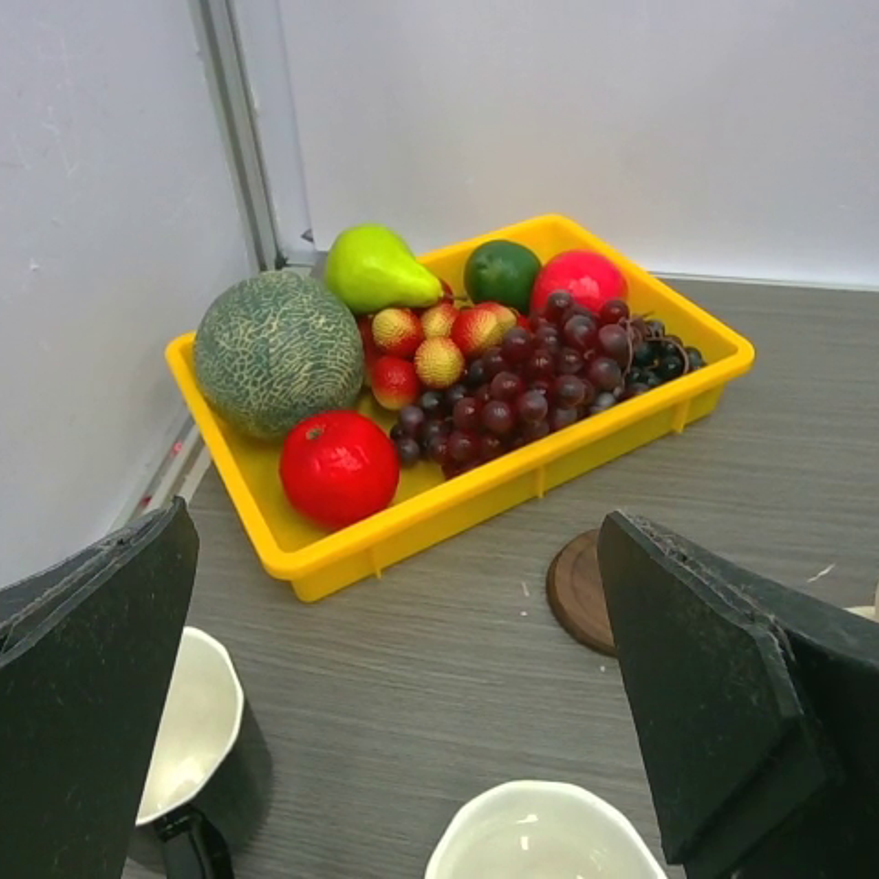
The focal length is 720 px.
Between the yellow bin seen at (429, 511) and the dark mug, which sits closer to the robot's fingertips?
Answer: dark mug
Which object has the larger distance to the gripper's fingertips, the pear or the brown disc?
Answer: pear
